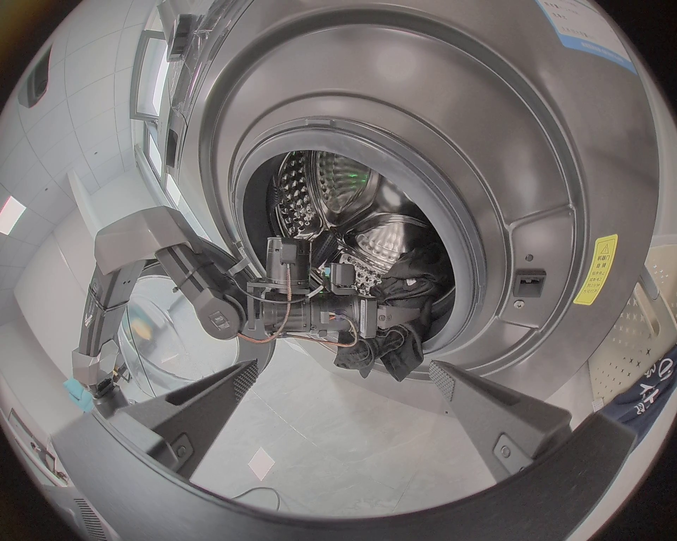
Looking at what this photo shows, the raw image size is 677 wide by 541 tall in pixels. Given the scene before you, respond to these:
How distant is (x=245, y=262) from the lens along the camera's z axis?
1.048ft

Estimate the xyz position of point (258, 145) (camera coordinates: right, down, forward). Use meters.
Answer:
(-0.071, -0.109, 0.134)

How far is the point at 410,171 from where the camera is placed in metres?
0.092

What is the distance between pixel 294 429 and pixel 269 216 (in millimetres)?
646

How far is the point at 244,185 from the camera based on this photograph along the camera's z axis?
0.177 m

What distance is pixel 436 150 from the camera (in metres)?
0.082

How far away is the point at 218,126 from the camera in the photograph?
0.140 meters

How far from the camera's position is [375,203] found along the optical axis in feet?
1.417

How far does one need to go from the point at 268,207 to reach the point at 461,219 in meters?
0.260

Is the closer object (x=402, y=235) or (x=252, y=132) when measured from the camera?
(x=252, y=132)

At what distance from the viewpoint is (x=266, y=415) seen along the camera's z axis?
54.7 cm

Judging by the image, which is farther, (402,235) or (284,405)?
(284,405)

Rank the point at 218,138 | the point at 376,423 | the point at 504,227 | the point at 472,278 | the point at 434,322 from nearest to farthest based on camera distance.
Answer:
the point at 504,227 → the point at 472,278 → the point at 218,138 → the point at 434,322 → the point at 376,423

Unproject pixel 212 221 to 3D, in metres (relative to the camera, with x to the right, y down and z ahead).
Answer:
(-0.229, -0.089, 0.285)

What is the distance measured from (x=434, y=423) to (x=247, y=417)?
67.8 cm

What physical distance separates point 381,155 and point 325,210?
18.64 inches

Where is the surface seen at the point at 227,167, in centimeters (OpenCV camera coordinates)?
(-13.3, -12.2, 18.0)

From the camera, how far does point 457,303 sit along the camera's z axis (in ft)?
0.439

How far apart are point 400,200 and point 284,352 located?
779 millimetres

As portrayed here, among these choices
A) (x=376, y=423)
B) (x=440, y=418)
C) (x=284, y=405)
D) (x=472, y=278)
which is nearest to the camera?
(x=472, y=278)

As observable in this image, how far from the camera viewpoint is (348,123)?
0.298 feet

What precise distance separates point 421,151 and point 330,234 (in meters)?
0.469

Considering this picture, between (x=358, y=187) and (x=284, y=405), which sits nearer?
(x=358, y=187)
